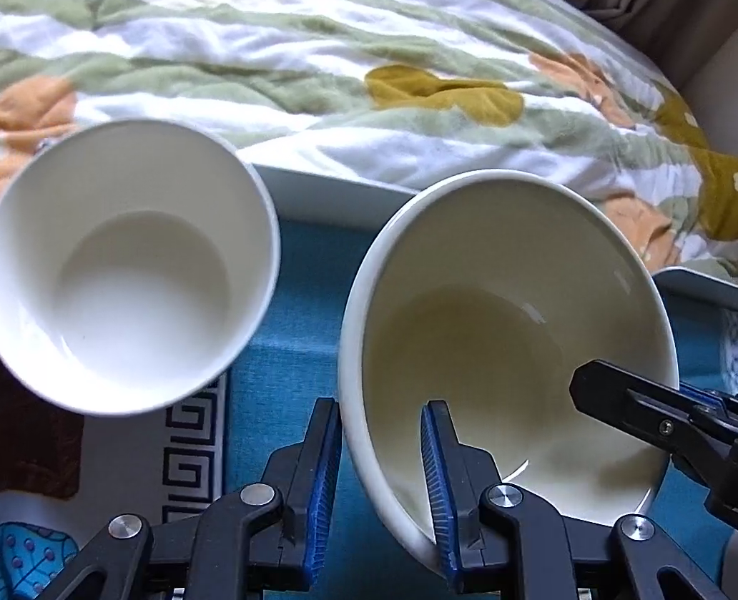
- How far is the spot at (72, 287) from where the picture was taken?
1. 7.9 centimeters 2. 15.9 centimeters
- 2. 15.9 centimeters
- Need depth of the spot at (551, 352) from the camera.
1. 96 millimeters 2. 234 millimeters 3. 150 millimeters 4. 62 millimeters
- 3. 150 millimeters
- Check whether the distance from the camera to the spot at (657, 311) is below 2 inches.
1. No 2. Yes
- 1. No
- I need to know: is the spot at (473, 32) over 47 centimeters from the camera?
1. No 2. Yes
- 2. Yes
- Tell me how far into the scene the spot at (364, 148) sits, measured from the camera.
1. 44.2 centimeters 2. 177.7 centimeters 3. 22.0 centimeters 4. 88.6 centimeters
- 1. 44.2 centimeters
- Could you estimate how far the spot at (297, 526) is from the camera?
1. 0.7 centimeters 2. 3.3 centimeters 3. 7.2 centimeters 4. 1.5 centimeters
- 3. 7.2 centimeters
